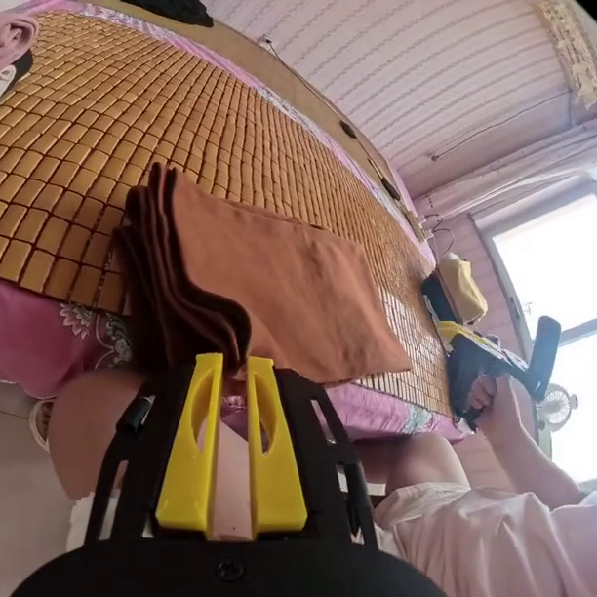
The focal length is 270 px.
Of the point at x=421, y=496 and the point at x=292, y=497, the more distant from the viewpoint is the point at x=421, y=496.
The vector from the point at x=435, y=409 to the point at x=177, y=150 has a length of 32.4 inches.
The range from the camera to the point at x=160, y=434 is 2.6 inches.
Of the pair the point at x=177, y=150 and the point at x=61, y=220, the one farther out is the point at x=177, y=150.
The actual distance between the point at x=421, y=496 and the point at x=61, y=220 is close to 23.5 inches.
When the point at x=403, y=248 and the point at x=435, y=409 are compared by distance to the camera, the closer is the point at x=435, y=409.
